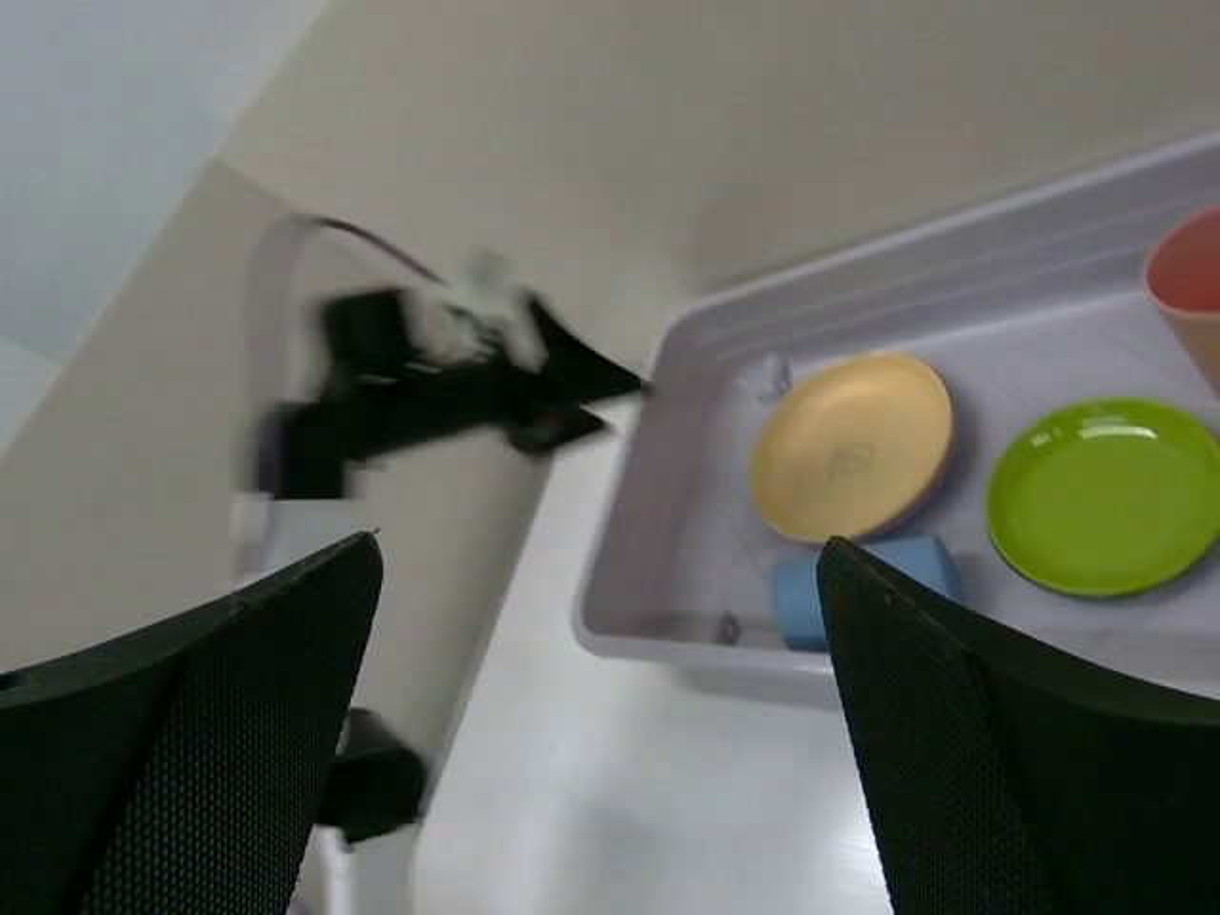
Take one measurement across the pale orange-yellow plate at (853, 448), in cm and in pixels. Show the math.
Physical size ≈ 19.7 cm
Edges: (756, 502), (948, 397)
Size in the image = √((948 - 756)² + (502 - 397)²) = 219 px
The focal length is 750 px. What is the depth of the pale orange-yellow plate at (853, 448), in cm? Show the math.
Depth = focal length · physical size / size in the image = 750 · 19.7 / 219 = 67.5 cm
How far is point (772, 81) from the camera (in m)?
0.569
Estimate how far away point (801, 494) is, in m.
0.712
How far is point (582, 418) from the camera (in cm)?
57.7
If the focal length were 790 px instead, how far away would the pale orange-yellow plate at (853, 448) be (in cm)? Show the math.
Depth = focal length · physical size / size in the image = 790 · 19.7 / 219 = 71.1 cm
